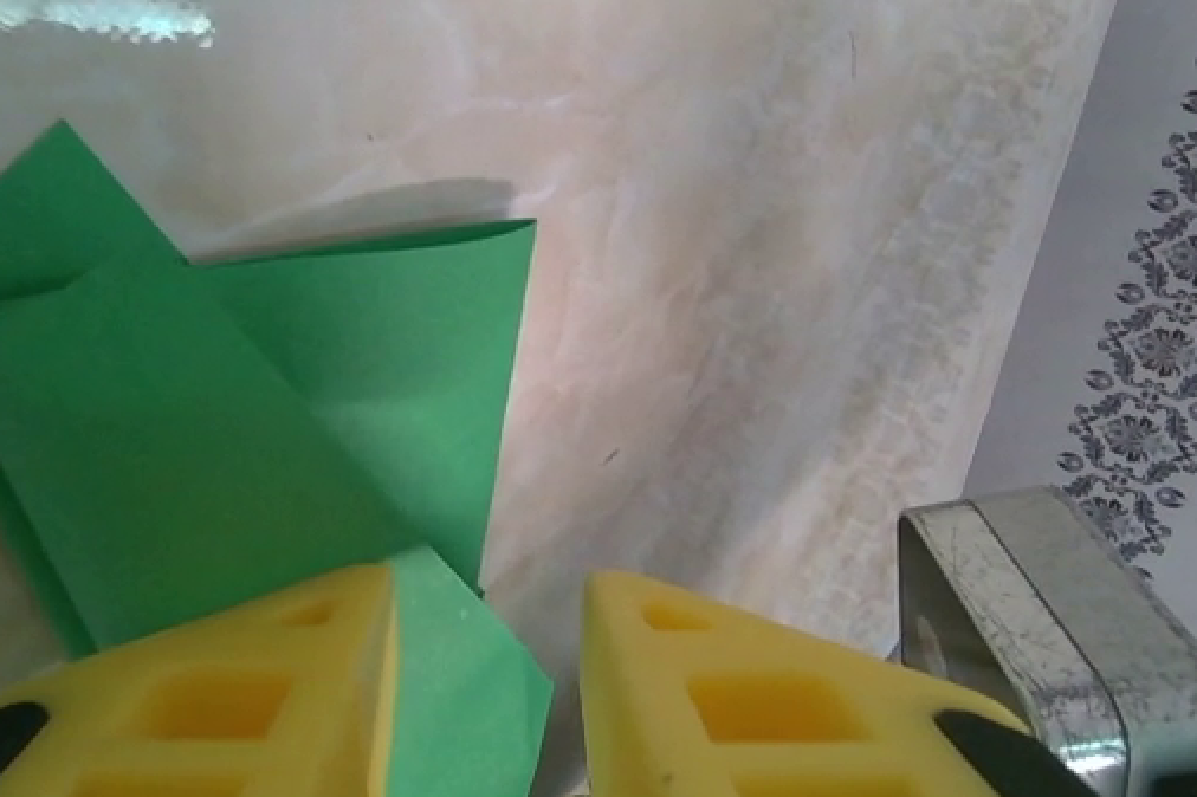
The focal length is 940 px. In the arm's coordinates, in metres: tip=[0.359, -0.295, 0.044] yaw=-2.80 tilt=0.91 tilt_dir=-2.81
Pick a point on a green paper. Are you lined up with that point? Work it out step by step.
Green paper: at (192, 407)
Where the gripper would land if lowered straight down: (418, 568)
Gap right in the picture ≈ -0.017 m
Gap up in the picture ≈ 0.025 m
Picture right, in the arm's axes = (cos(yaw), sin(yaw)) = (cos(-2.80), sin(-2.80)) = (-0.942, -0.335)
Picture up, in the arm's axes = (-sin(yaw), cos(yaw)) = (0.335, -0.942)
Move = gap right × picture right + gap up × picture up = -0.017 × (-0.942, -0.335) + 0.025 × (0.335, -0.942) = (0.024, -0.018) m
Goal = tip + move = (0.359, -0.295) + (0.024, -0.018) = (0.383, -0.313) m
Length of the move = √(0.024² + (-0.018)²) = 0.030 m
Lined up (within 0.02 m)? 0.030 ≥ 0.02, so no
